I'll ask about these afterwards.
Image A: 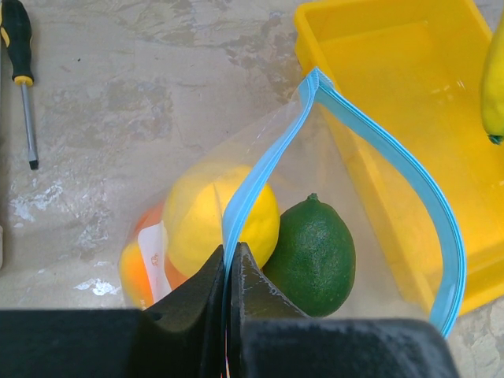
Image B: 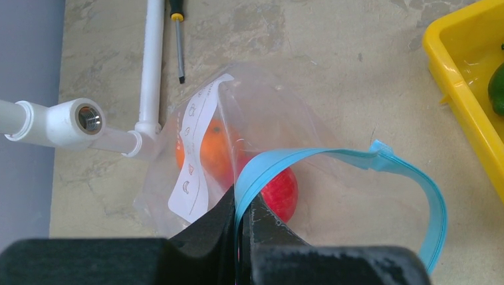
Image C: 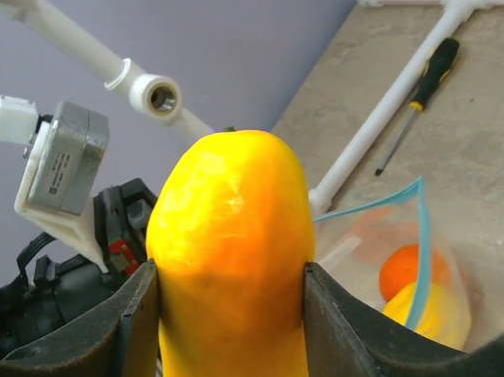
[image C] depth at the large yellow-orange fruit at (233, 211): 5 inches.
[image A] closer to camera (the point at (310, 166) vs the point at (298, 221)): The point at (298, 221).
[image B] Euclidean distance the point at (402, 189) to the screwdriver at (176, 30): 14 inches.
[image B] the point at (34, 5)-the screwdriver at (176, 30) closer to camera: The screwdriver at (176, 30).
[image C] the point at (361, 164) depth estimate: 23 inches.
